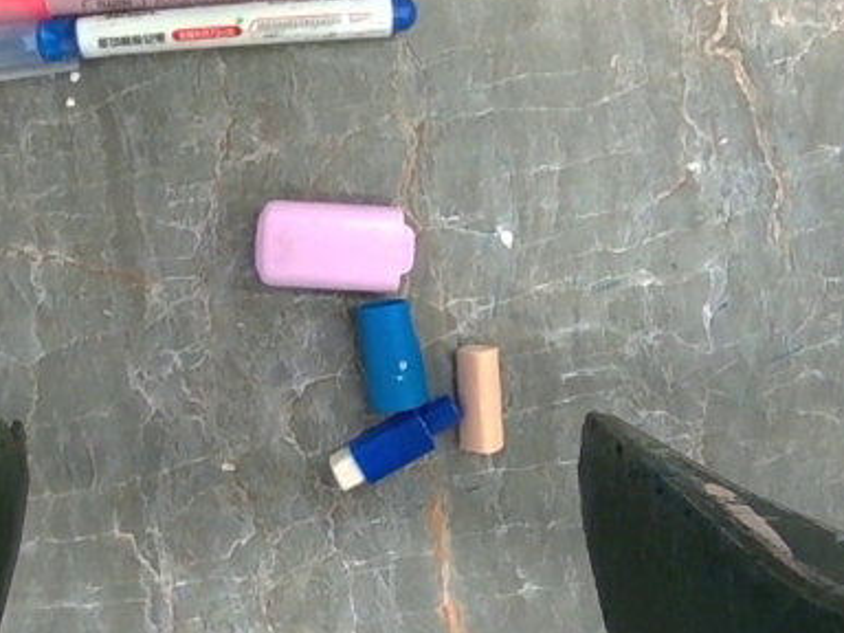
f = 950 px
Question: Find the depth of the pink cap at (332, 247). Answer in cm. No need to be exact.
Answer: The depth at the pink cap at (332, 247) is 26 centimeters.

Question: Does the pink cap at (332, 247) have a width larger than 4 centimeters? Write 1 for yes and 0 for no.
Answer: 0

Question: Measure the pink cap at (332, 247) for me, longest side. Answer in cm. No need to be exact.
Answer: End to end, the pink cap at (332, 247) spans about 4 centimeters.

